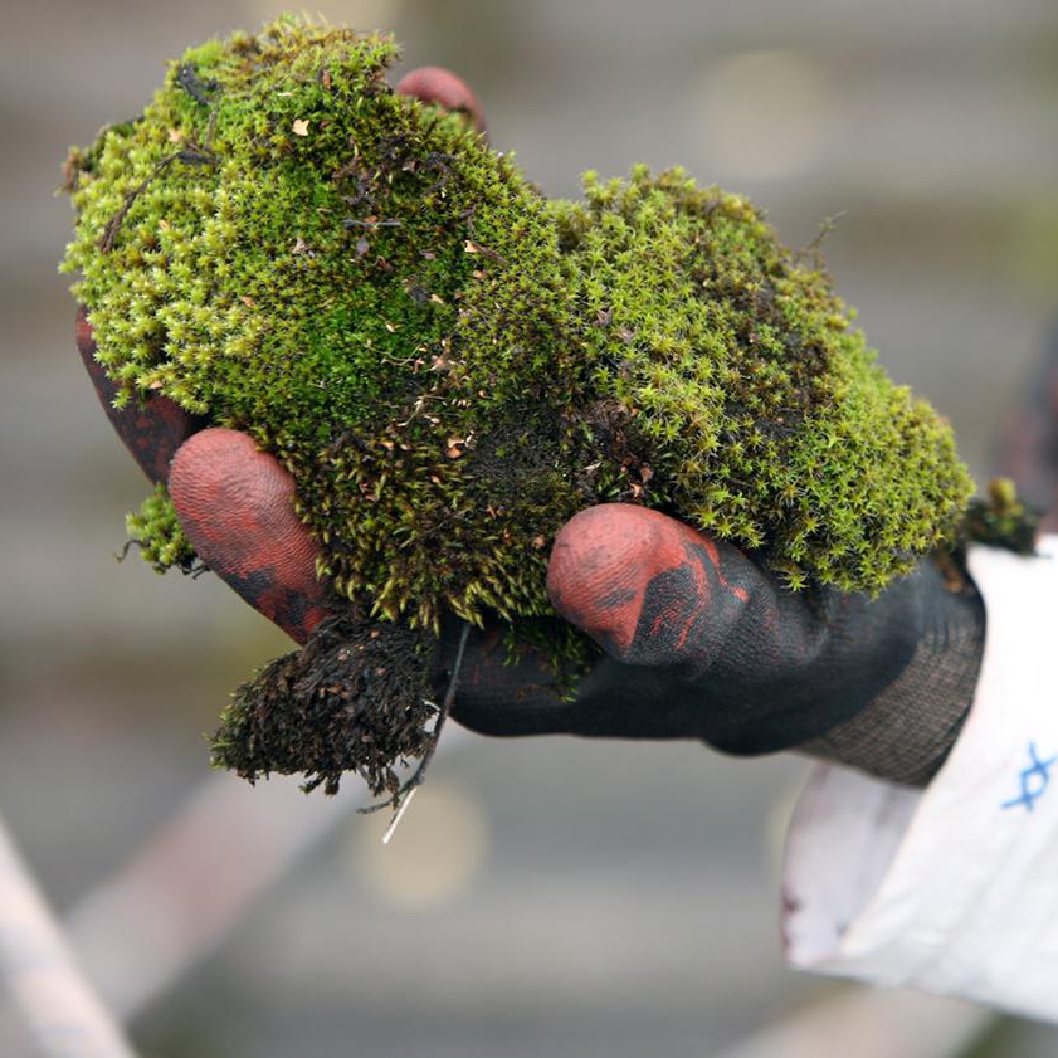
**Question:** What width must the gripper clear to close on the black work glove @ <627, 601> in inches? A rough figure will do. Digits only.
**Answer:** 4

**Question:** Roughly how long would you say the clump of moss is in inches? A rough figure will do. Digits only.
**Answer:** 6

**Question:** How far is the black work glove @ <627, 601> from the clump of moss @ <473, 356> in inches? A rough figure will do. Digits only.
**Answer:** 2

